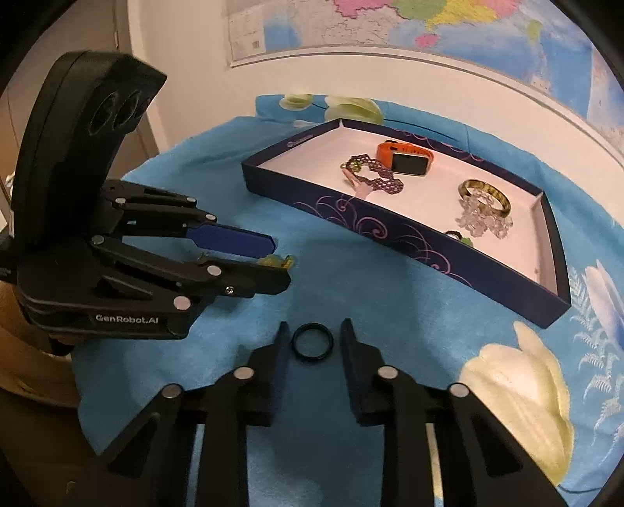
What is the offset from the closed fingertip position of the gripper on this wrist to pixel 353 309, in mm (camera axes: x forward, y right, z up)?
(8, 22, 14)

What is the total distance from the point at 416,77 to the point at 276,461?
474 mm

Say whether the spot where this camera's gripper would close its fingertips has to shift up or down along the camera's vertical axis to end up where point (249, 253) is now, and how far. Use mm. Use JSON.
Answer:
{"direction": "up", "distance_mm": 48}

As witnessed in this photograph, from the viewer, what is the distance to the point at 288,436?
93 millimetres

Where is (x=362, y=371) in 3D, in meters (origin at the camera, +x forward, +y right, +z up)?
(0.081, 0.018, -0.038)

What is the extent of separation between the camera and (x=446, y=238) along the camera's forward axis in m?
0.13

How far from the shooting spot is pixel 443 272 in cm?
14.6

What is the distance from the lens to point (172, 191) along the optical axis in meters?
0.25

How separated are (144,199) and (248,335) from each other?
0.11 meters

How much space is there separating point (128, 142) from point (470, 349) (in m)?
1.40

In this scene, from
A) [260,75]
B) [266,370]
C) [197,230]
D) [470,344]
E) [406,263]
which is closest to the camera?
[266,370]

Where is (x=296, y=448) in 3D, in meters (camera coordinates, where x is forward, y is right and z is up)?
(0.089, -0.008, -0.084)

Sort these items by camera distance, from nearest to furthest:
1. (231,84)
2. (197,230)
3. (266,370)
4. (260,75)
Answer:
1. (266,370)
2. (197,230)
3. (260,75)
4. (231,84)

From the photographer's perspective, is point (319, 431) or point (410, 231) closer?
point (319, 431)

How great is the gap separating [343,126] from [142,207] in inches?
11.47

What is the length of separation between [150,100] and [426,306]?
0.687 ft

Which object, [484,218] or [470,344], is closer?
[470,344]

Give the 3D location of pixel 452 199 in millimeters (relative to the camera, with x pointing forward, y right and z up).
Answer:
(203, 138, 70)

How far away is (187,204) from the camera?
0.475 feet

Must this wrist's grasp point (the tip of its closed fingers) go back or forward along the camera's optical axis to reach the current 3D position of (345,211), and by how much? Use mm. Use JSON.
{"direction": "forward", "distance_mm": 39}

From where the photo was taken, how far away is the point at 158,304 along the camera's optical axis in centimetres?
7.5

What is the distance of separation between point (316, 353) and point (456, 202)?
19.3cm

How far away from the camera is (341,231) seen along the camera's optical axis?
0.18 metres

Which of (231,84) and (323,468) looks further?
(231,84)

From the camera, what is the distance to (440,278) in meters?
0.15

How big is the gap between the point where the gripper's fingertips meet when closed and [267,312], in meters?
0.03

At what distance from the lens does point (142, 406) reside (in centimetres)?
9.7
